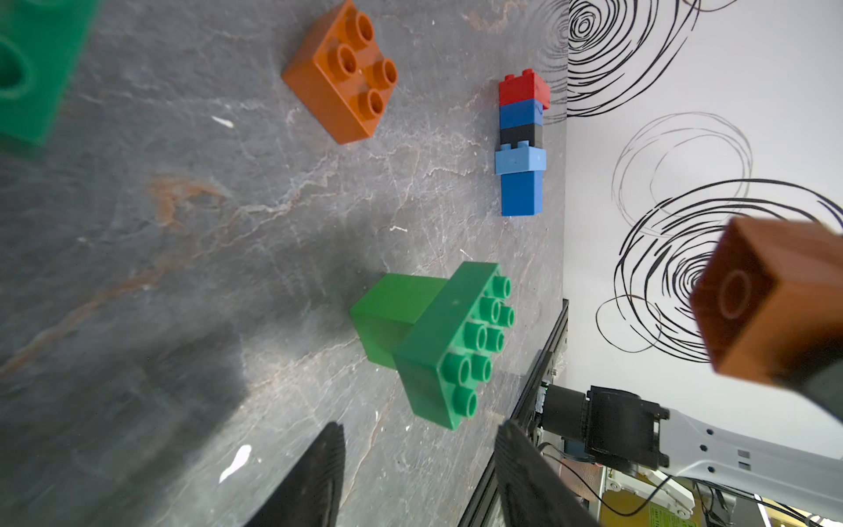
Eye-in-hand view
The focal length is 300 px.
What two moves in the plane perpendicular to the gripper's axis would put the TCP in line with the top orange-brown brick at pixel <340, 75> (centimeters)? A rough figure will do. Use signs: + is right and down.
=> [-3, -10]
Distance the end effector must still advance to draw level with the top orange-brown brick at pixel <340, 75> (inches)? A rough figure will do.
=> 2
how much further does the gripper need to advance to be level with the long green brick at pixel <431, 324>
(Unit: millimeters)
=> 28
